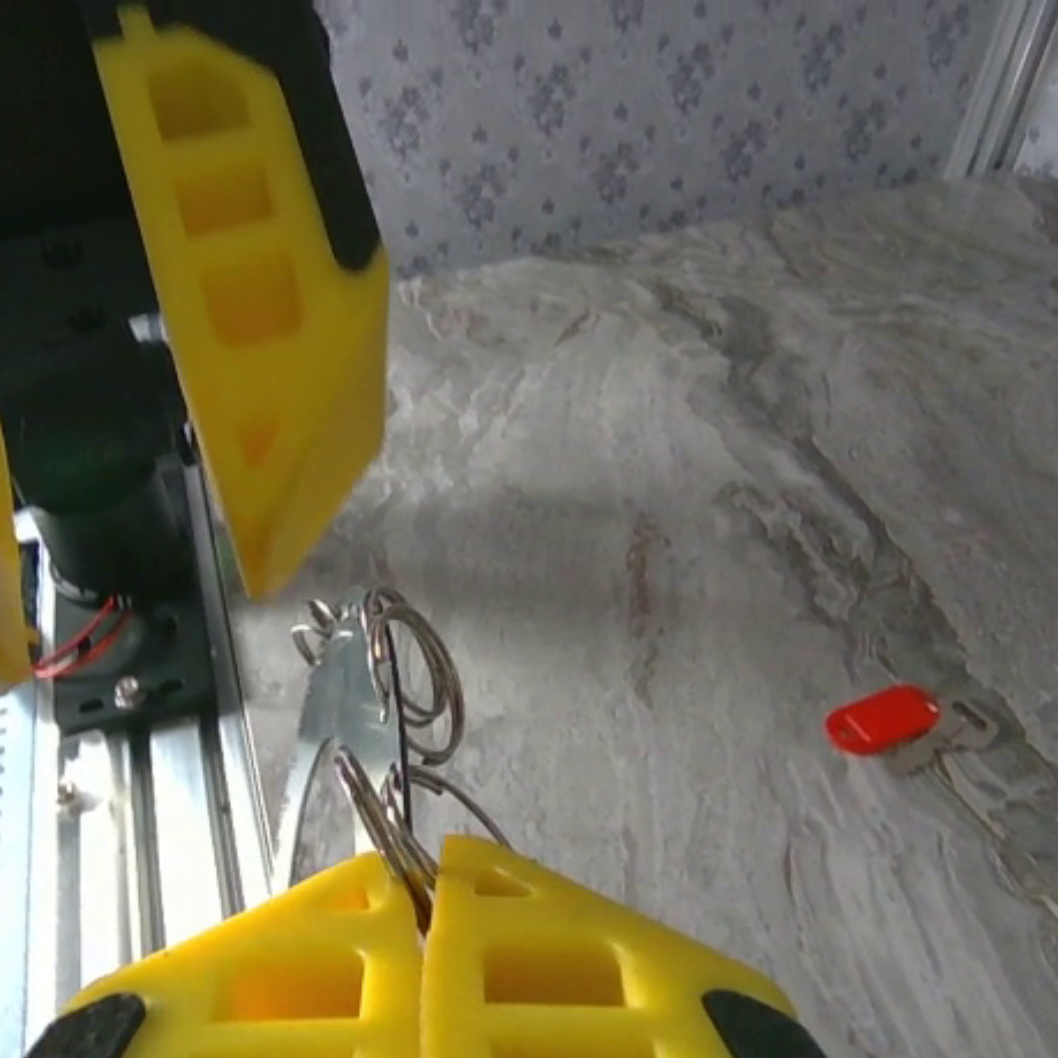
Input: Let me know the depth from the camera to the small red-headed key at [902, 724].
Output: 358 mm.
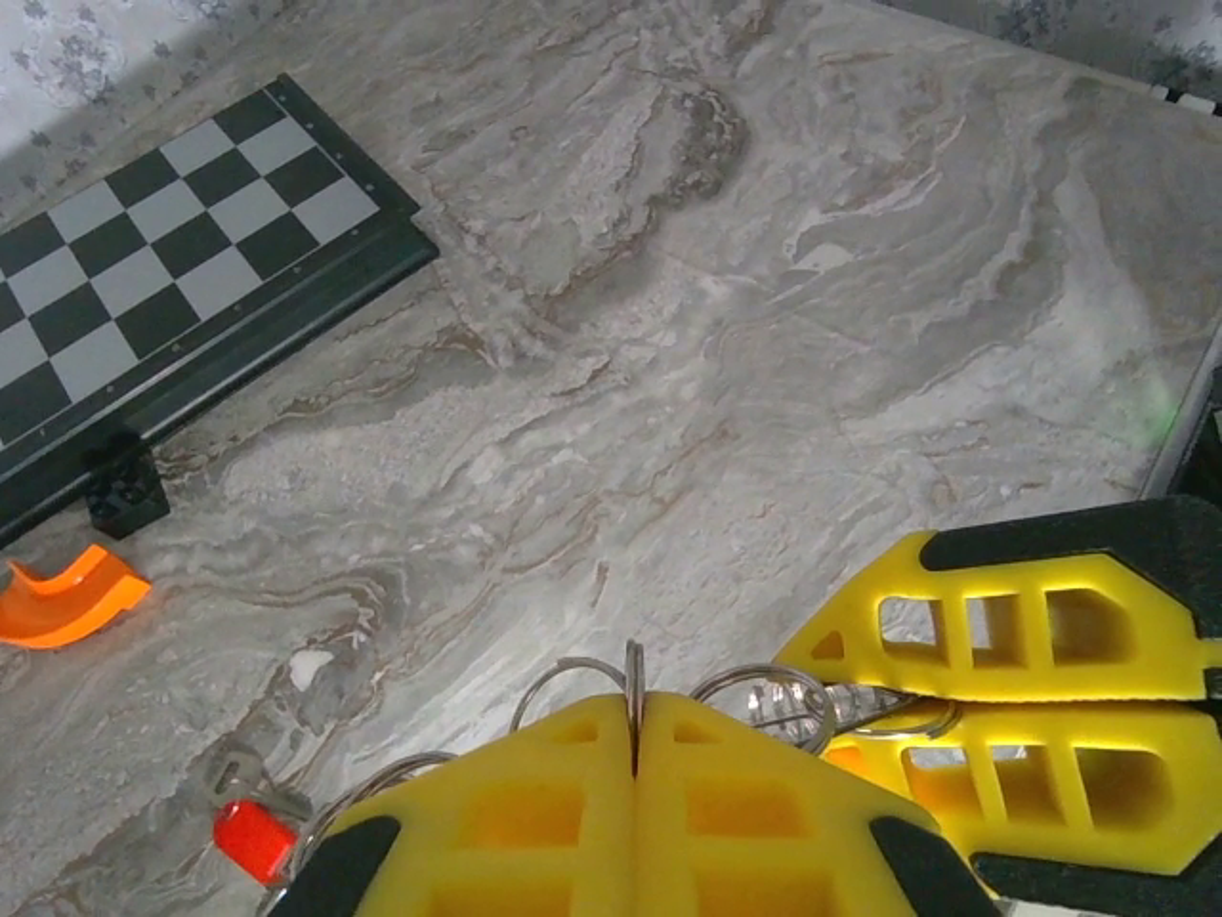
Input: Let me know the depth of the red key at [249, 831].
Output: 326 mm.
